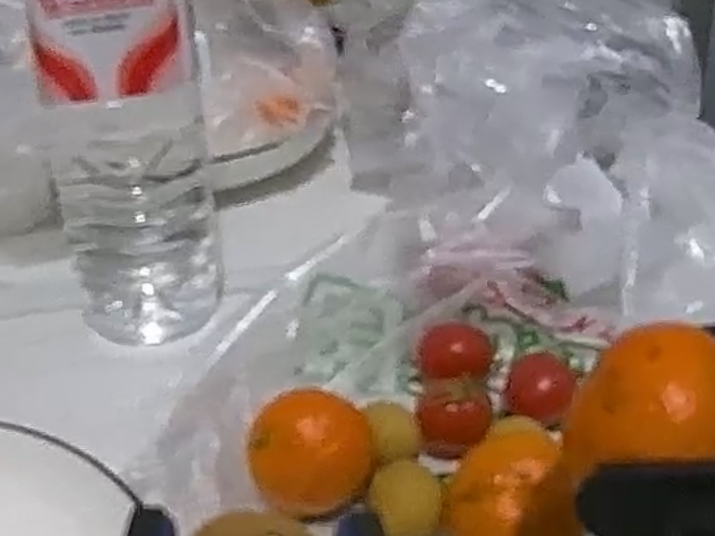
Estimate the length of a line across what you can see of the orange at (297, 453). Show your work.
Physical size ~ 3.9 cm
Edges: (246, 453), (374, 453)
Apparent size = 374 - 246 = 128 px
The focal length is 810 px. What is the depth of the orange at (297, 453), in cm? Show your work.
Depth = focal length * physical size / apparent size = 810 * 3.9 / 128 = 24.7 cm
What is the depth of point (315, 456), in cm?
24.0
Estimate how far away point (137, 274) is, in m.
0.322
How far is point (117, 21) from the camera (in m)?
0.262
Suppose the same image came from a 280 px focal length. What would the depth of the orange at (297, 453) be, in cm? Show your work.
Depth = focal length * physical size / apparent size = 280 * 3.9 / 128 = 8.5 cm
